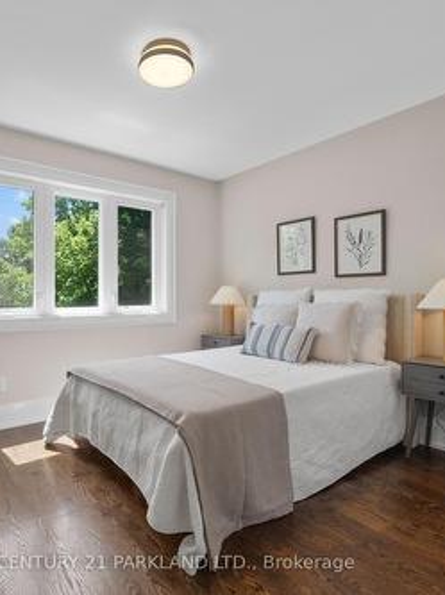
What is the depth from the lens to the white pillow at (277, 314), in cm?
318.8
